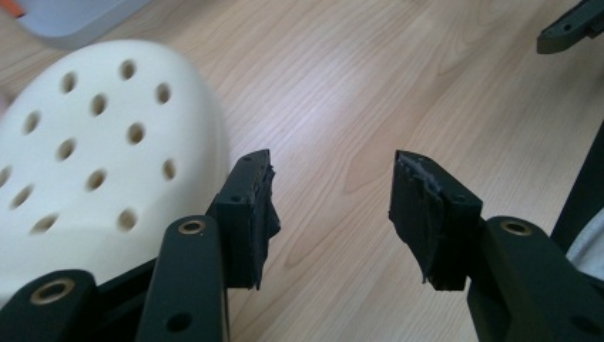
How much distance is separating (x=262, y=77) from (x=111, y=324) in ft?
0.604

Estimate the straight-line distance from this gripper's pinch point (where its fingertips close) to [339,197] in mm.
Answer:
85

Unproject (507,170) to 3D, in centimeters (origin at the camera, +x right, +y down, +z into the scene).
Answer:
(15.0, 0.0, 22.2)

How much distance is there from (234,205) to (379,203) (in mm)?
141

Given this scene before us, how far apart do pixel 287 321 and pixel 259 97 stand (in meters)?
0.141

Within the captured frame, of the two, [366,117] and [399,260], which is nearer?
[399,260]

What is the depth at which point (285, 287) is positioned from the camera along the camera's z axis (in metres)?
0.172

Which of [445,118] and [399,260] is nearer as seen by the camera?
[399,260]

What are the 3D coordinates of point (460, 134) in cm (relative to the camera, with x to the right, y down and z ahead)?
(11.8, -2.6, 22.6)

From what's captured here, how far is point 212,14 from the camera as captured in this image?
0.230 metres

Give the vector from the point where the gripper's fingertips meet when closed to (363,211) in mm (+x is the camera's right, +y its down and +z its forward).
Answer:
(29, 19, 82)

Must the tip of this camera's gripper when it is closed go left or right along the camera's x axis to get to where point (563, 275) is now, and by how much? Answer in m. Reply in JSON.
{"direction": "right", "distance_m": 0.037}

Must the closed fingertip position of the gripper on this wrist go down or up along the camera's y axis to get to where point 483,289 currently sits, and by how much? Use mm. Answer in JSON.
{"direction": "down", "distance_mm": 21}

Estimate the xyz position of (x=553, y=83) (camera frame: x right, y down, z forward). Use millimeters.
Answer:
(214, -74, 259)

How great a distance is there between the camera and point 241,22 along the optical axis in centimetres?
23.1

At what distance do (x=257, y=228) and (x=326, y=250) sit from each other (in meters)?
0.109

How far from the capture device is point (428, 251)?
0.264 ft

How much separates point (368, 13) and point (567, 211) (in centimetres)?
21.1

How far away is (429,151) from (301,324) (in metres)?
0.141

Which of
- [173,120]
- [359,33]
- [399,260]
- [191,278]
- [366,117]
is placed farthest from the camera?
[359,33]

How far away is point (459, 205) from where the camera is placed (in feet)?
0.233

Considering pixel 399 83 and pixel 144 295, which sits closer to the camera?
pixel 144 295

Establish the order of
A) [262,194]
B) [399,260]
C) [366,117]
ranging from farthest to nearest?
[366,117] → [399,260] → [262,194]

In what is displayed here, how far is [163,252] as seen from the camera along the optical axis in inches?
2.49

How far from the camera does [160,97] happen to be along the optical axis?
13.8cm

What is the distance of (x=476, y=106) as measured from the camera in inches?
9.35

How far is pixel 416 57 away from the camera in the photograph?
24.5 centimetres
